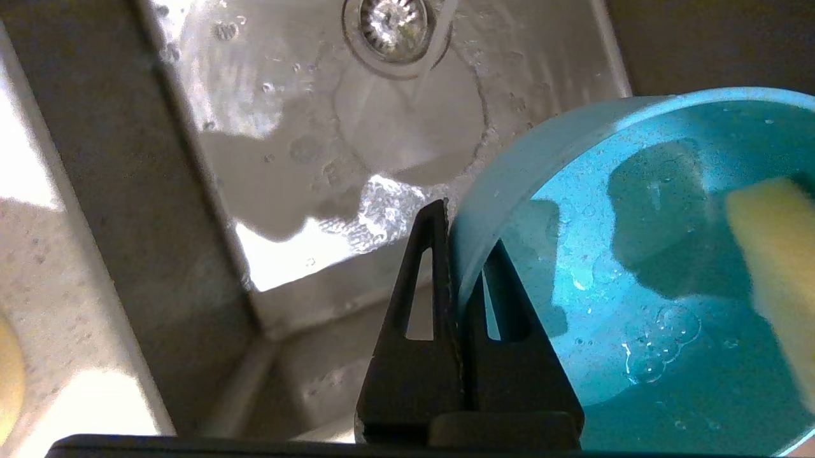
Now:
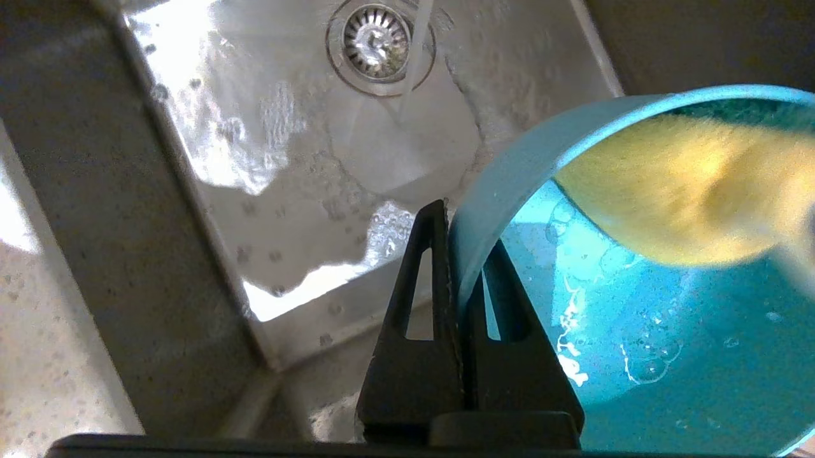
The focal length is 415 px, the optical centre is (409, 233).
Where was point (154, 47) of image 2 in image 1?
[167, 9]
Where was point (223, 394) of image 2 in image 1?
[225, 360]
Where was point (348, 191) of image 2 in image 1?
[353, 169]
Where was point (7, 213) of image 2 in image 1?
[35, 178]
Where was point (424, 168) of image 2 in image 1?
[430, 153]
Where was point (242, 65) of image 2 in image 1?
[256, 33]
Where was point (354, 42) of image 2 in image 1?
[370, 19]
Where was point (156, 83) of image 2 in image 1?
[167, 41]
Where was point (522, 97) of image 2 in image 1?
[532, 90]
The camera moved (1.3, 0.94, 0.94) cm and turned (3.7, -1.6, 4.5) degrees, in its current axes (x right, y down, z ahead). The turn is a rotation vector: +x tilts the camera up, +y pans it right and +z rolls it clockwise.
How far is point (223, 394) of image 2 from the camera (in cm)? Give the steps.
Match in image 1: (225, 360)
Lens distortion: small
Corrected for the turn = (225, 360) rotated by (-3.7, 1.6, -4.5) degrees = (246, 402)
Parallax in x = 246 − 223 = 23 px
Pixels from centre = 246 − 409 = -163 px
Depth = (focal length × move right − pixels from centre × move ahead) / parallax = (415 × 1.3 − (-163) × 0.94) / 23 = (539.5 − (-153.22)) / 23 = 692.72 / 23 = 30.1 cm
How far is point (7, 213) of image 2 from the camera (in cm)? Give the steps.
Match in image 1: (35, 178)
Lens distortion: small
Corrected for the turn = (35, 178) rotated by (-3.7, 1.6, -4.5) degrees = (55, 234)
Parallax in x = 55 − 7 = 48 px
Pixels from centre = 55 − 409 = -354 px
Depth = (focal length × move right − pixels from centre × move ahead) / parallax = (415 × 1.3 − (-354) × 0.94) / 48 = (539.5 − (-332.76)) / 48 = 872.26 / 48 = 18.2 cm
